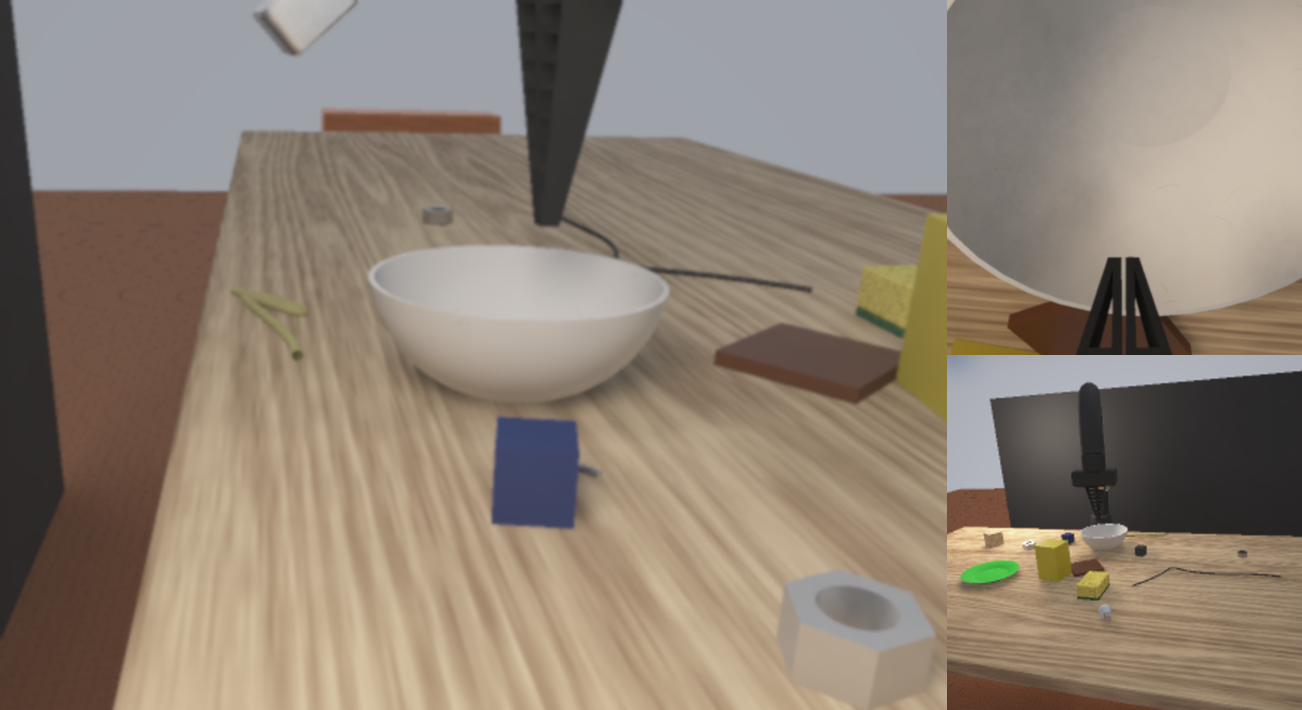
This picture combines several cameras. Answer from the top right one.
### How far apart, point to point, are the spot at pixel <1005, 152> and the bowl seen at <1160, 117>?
2.5 in.

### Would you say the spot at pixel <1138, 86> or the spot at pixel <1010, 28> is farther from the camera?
The spot at pixel <1138, 86>.

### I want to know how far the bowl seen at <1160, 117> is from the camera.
8.2 in.

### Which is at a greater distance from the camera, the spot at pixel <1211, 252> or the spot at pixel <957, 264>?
The spot at pixel <957, 264>.

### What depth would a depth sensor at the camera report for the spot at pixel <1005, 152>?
7.7 in.

